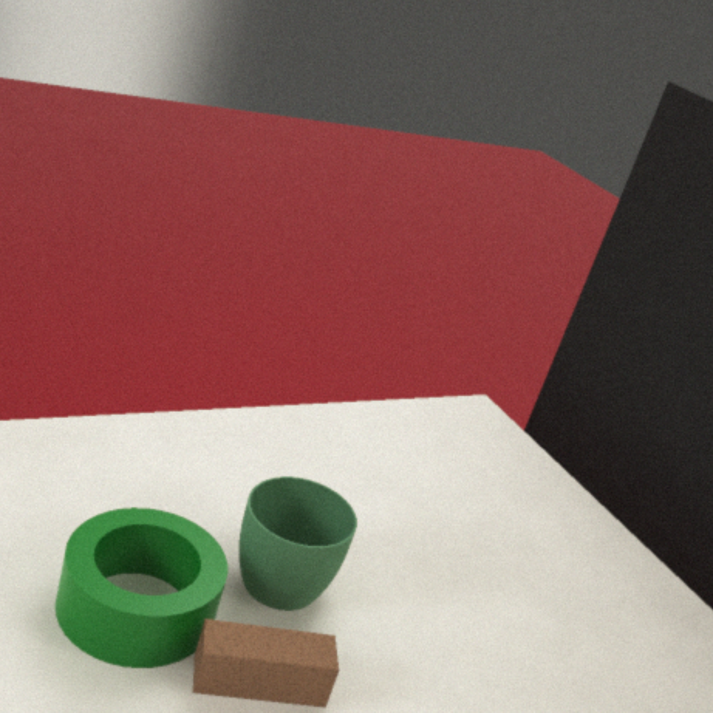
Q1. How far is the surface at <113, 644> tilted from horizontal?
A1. 90 degrees

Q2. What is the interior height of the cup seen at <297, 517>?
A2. 7 cm

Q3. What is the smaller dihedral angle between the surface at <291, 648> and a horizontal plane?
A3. 0 degrees

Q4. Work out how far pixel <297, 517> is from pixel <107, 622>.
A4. 20 cm

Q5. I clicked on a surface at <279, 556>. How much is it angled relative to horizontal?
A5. 88 degrees

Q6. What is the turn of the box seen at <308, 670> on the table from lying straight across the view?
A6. 6 degrees

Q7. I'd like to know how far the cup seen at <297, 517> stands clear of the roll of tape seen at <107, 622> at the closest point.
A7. 2 cm

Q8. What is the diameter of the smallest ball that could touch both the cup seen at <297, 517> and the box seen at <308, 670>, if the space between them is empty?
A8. 5 cm

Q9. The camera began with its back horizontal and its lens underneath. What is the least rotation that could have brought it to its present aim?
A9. 64 degrees

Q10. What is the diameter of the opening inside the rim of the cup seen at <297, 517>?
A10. 8 cm

